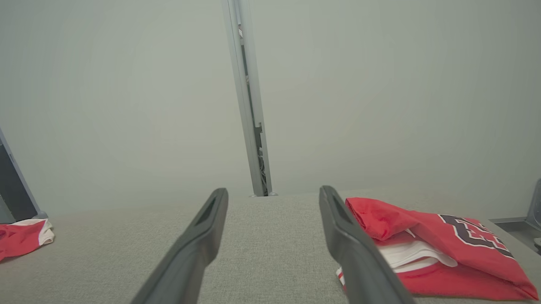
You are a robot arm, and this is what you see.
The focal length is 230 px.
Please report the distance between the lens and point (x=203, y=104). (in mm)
761 mm.
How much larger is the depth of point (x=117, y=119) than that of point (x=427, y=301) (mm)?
567 mm.
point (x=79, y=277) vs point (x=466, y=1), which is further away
Point (x=466, y=1).
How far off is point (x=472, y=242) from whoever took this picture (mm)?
274 mm.
